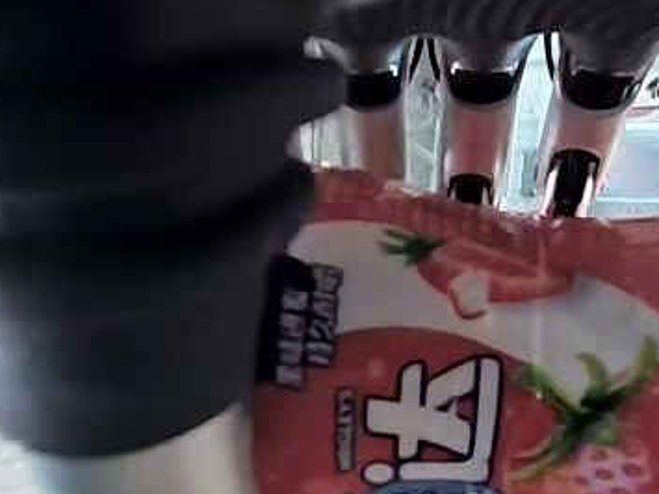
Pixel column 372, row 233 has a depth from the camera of 9.3 cm.
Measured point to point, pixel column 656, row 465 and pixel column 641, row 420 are 0.8 cm apart.
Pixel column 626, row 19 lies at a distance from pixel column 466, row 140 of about 6.3 cm.
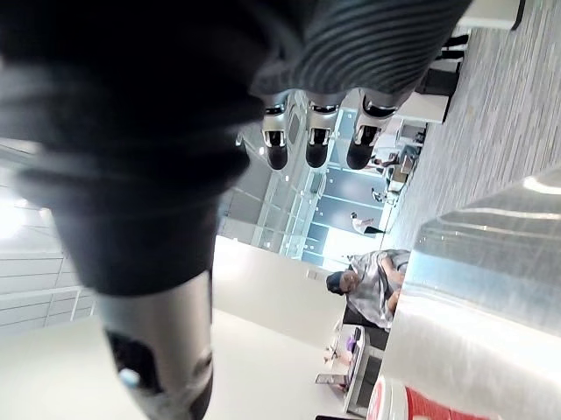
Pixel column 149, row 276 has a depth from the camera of 6.1 cm.
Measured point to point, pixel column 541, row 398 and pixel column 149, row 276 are 24.1 cm apart.
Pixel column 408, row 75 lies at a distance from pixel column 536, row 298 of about 20.5 cm.
